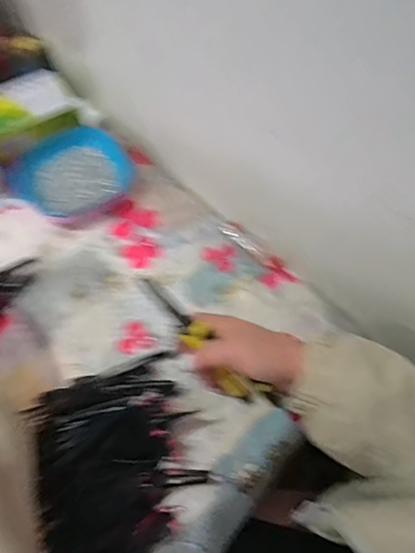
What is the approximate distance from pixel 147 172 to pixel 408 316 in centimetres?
37.6

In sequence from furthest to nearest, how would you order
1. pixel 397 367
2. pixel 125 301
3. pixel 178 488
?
pixel 125 301, pixel 178 488, pixel 397 367

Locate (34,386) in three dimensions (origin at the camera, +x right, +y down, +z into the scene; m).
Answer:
(-0.182, 0.116, 0.465)

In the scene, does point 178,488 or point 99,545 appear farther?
point 178,488

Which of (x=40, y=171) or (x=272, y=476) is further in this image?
(x=40, y=171)

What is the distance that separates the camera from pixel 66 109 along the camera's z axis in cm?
63.2

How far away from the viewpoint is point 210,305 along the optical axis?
21.20 inches

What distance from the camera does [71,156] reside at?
0.611 m

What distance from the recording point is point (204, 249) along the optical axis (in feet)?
1.848

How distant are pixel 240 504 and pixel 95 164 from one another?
0.454 meters

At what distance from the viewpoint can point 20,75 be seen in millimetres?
649

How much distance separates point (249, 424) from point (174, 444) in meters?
0.084

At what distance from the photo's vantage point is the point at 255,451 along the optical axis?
45.9cm

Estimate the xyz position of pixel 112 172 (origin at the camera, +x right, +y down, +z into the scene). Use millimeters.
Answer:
(-130, -142, 601)

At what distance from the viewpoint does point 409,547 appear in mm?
274

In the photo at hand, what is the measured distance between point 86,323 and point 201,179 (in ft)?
0.942

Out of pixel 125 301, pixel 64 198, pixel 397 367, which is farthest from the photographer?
pixel 64 198

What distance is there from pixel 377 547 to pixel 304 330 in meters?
0.256

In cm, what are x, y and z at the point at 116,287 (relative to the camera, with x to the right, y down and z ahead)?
(-11.3, 1.4, 54.5)

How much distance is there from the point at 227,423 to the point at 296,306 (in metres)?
0.158

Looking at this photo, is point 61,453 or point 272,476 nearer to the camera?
point 61,453

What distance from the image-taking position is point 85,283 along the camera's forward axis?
547mm

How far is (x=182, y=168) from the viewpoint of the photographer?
0.676m
